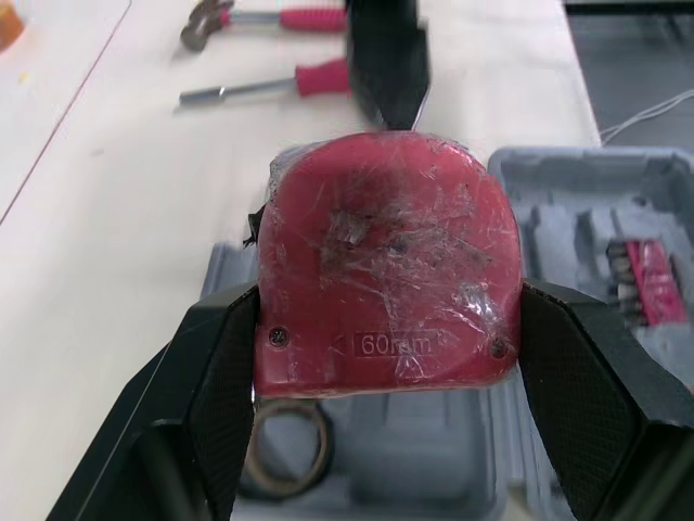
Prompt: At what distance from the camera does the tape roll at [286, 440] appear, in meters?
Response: Estimated at 0.191 meters.

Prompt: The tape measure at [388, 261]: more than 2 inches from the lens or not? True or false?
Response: True.

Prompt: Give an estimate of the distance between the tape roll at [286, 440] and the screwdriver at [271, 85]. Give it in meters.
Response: Around 0.259 meters, point to point.

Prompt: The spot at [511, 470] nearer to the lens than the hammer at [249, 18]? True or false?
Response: True.

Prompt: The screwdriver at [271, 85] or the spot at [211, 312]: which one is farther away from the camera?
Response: The screwdriver at [271, 85] lies farther out.

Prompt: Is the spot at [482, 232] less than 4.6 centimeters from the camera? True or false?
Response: False.

